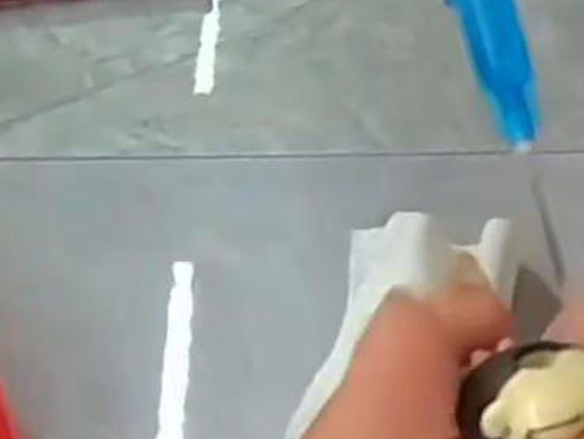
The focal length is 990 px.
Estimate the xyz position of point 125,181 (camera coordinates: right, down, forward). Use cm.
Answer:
(-3.2, -0.7, 19.2)

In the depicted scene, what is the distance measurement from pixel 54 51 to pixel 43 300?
61 millimetres

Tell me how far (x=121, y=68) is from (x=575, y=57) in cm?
9.4

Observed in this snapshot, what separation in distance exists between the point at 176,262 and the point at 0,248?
34 mm

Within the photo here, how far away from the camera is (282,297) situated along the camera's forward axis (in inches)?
7.02

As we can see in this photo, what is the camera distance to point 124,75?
0.207 metres

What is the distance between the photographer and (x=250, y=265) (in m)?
0.182

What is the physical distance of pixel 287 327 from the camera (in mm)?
174

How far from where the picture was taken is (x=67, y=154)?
0.196 metres

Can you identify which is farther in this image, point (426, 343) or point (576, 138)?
point (576, 138)

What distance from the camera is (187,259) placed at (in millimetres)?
182

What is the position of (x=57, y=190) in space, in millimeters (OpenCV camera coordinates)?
(-46, -6, 192)

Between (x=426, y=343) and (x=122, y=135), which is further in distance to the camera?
(x=122, y=135)

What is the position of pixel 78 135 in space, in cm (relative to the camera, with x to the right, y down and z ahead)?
(-4.3, -1.7, 19.9)

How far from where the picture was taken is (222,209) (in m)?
0.188

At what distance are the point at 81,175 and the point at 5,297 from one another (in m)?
0.029

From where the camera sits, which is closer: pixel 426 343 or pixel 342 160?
pixel 426 343

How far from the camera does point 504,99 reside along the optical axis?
0.308 ft

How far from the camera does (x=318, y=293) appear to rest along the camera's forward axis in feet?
0.583

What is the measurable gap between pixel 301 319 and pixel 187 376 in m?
0.022

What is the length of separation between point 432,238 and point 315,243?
0.078 feet

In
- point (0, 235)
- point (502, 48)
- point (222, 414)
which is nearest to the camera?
point (502, 48)

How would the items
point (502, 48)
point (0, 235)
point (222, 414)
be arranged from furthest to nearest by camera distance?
point (0, 235) > point (222, 414) > point (502, 48)
